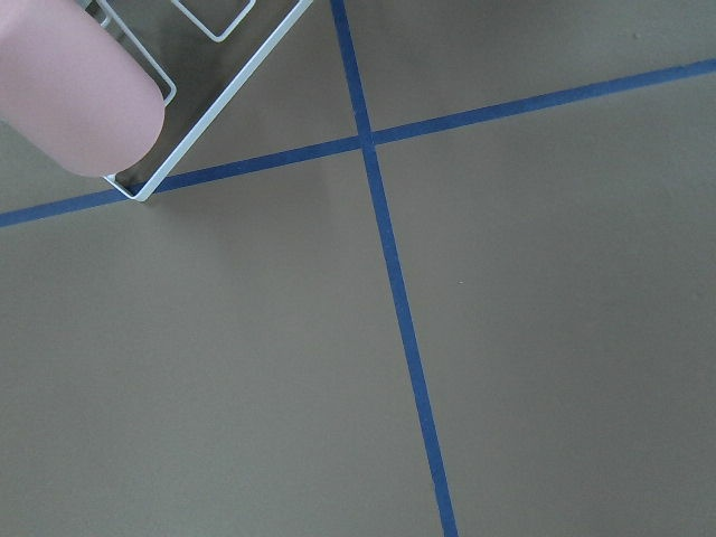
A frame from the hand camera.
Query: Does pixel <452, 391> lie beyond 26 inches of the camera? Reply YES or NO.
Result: NO
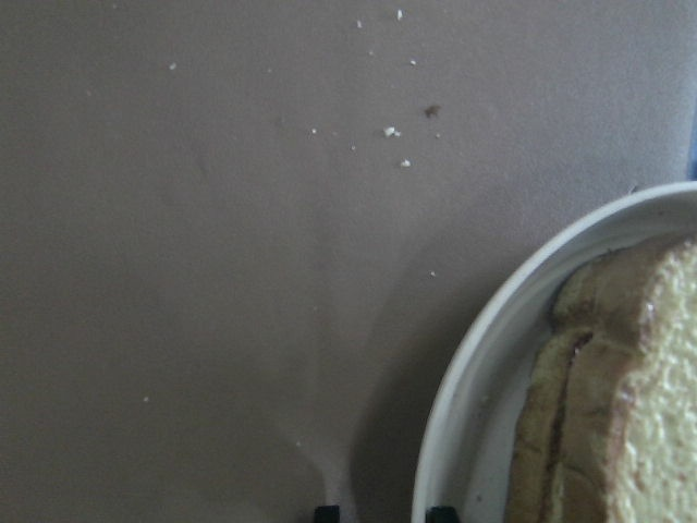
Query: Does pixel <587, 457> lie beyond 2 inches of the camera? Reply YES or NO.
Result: YES
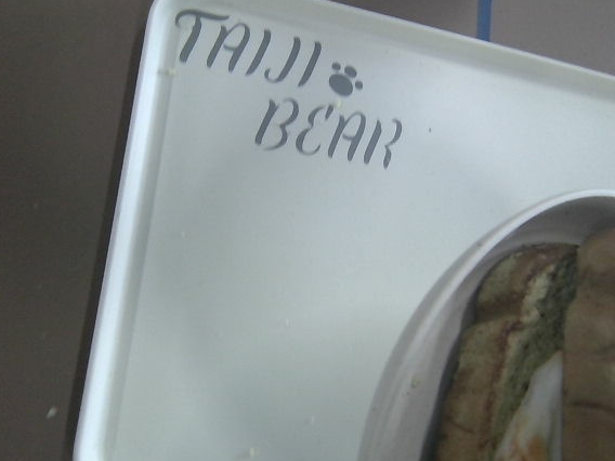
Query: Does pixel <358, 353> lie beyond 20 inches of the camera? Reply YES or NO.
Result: NO
